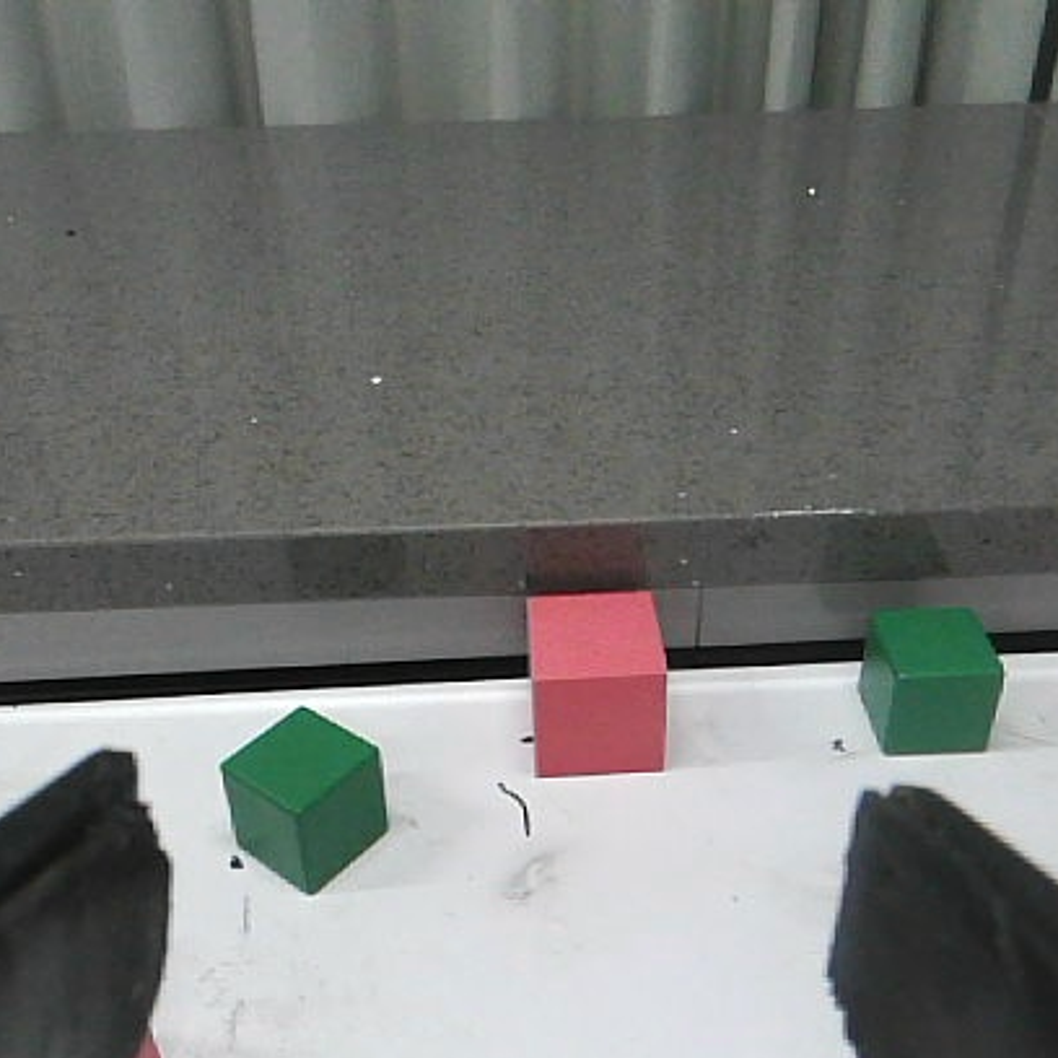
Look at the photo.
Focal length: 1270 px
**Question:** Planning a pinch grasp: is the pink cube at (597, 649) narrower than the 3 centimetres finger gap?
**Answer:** no

